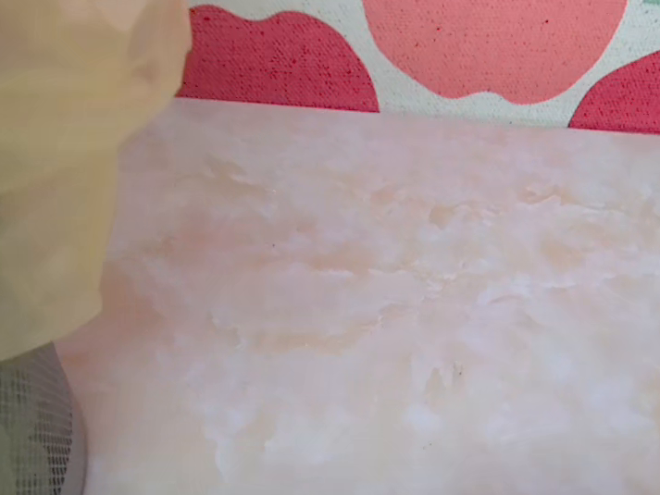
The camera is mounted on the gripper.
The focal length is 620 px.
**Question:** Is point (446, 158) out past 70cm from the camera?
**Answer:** No

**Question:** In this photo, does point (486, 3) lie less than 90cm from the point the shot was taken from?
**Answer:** Yes

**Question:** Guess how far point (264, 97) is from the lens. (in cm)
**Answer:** About 49.6cm

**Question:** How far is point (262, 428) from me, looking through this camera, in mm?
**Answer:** About 264mm

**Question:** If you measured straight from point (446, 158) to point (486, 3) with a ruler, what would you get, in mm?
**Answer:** About 118mm

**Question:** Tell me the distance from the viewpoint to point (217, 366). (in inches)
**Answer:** About 11.4in

